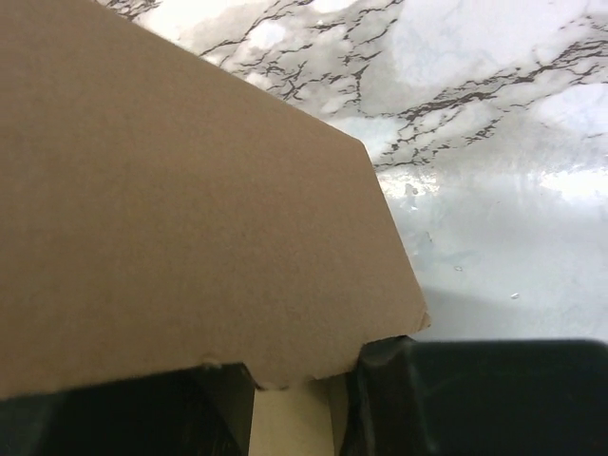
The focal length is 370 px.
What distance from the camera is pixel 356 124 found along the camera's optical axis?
157 mm

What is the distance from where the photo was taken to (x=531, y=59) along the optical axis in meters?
0.126

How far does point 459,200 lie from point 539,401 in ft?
0.383

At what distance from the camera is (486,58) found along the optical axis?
0.133 m

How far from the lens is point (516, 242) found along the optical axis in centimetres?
13.0

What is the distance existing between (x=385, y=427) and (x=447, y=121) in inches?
4.83

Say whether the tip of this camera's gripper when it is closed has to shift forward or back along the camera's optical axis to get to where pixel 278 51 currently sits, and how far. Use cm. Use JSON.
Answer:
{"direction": "forward", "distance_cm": 2.5}

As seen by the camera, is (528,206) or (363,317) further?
(528,206)

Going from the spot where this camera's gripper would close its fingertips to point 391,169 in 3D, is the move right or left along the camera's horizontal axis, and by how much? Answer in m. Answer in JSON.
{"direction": "right", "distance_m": 0.040}

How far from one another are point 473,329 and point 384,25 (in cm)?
12.4

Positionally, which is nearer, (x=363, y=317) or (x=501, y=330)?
(x=363, y=317)

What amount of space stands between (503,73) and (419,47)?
0.033 metres

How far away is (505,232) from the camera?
0.131 m

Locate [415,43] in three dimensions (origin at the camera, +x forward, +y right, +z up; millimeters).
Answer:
(144, 43, 73)

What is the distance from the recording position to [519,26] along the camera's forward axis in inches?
5.02

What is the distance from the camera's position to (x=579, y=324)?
0.398 feet

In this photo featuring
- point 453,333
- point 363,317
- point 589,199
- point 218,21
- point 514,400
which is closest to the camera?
point 514,400

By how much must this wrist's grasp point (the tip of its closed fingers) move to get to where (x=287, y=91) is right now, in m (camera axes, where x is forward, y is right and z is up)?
(0.023, -0.003, 0.084)

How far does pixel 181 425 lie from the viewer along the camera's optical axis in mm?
58

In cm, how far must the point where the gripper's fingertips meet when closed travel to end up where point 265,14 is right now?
12.7

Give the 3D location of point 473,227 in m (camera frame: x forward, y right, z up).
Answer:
(0.136, 0.061, 0.001)

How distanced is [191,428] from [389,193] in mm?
114

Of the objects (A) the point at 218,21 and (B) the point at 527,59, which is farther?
(A) the point at 218,21

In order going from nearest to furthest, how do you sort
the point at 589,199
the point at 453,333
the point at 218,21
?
1. the point at 589,199
2. the point at 453,333
3. the point at 218,21

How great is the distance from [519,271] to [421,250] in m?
0.034

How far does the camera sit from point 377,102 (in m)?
0.152

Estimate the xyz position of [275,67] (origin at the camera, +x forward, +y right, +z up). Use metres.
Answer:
(0.175, -0.014, 0.076)
